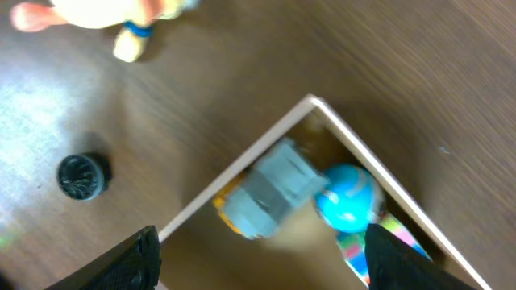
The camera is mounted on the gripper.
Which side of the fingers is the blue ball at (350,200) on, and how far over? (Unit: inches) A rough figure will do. 3 inches right, more or less.
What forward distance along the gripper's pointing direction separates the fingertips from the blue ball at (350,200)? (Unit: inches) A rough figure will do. 4 inches or so.
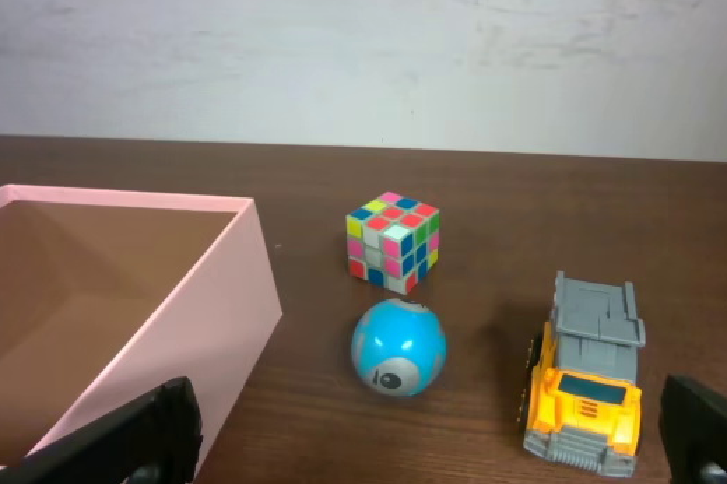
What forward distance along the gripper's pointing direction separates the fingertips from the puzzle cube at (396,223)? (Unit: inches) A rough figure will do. 10 inches or so.
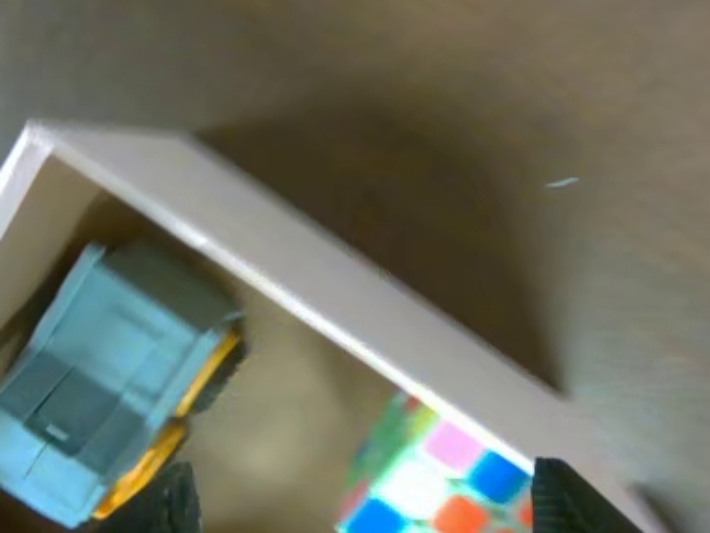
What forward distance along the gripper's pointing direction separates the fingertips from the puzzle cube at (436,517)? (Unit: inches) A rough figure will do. 3 inches or so.
